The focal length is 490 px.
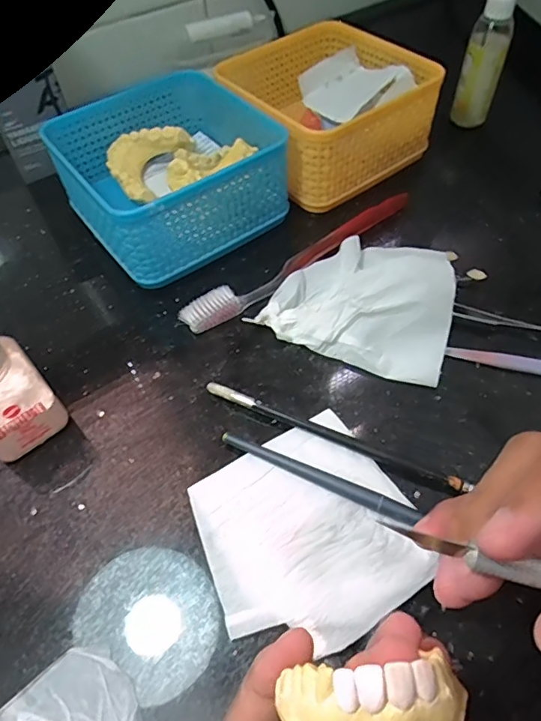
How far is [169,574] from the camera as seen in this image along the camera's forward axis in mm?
227

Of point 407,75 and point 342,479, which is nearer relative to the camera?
point 342,479

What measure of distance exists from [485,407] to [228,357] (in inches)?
5.79

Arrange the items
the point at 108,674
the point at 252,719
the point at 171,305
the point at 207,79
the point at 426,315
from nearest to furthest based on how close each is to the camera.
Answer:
the point at 252,719
the point at 108,674
the point at 426,315
the point at 171,305
the point at 207,79

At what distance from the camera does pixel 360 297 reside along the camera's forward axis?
10.84 inches

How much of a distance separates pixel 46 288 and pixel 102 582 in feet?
0.653

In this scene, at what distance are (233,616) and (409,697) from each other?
0.342 ft

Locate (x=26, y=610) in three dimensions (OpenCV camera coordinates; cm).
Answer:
(-10.9, 11.2, 22.2)

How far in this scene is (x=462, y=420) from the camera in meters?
0.266

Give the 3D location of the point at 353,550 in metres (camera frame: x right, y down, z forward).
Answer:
(0.038, 0.087, 0.226)

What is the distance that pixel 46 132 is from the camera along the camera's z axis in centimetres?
33.1

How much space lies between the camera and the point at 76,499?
249 mm

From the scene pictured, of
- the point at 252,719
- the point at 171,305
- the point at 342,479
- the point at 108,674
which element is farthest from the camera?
the point at 171,305

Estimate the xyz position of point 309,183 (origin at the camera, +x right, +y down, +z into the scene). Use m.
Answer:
(0.028, -0.124, 0.347)

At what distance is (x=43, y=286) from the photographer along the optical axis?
336 mm

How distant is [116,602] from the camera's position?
220 millimetres

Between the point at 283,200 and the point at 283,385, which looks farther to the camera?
the point at 283,200

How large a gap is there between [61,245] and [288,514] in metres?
0.259

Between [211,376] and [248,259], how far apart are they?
96mm

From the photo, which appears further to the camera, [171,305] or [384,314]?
[171,305]

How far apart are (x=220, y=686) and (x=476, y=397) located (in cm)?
18.9

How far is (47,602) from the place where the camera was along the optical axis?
22.2cm

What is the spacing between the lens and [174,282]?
333 millimetres
